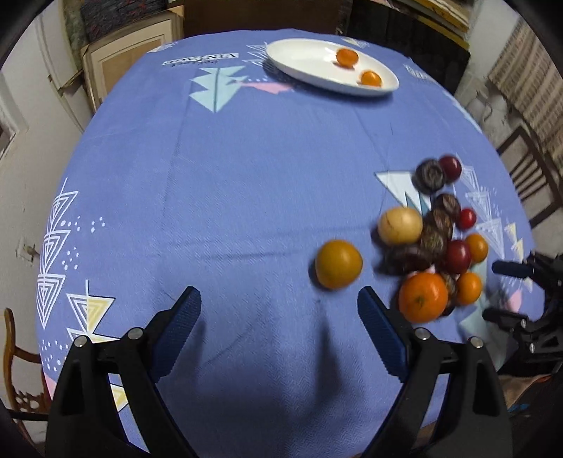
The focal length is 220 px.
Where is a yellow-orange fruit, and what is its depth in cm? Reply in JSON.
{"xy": [339, 264], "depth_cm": 14.4}
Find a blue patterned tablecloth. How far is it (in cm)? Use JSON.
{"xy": [229, 176], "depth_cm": 20.3}
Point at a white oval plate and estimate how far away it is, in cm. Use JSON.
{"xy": [306, 63], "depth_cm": 32.2}
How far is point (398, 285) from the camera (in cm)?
17.1
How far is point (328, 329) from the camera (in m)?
0.153
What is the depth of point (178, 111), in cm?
24.3
